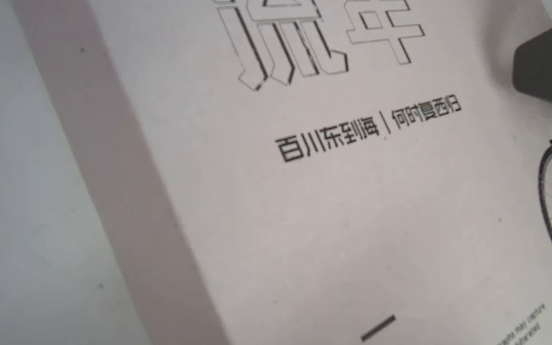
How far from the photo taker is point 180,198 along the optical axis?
8.2cm

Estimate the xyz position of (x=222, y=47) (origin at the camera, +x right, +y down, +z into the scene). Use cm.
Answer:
(-1.3, -3.0, 9.8)

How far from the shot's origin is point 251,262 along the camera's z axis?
0.271ft

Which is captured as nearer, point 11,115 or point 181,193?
point 181,193

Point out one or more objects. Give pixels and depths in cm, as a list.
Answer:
- photo album (346, 234): 9.4 cm

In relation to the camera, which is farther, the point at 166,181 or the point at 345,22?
the point at 345,22

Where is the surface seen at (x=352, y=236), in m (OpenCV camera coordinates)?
(0.021, 0.017, 0.095)

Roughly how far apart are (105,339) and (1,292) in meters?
0.029

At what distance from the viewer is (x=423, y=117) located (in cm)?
12.0

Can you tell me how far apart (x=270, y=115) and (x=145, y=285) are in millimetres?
56

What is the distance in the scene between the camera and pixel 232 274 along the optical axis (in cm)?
8.1

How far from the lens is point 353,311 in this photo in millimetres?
88

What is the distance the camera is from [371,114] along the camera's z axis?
0.111m

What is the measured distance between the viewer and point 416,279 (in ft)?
0.322

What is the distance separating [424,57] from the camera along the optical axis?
0.433ft

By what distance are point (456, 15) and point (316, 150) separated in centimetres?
8.5

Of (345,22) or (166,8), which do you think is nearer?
(166,8)

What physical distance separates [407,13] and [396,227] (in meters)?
0.080
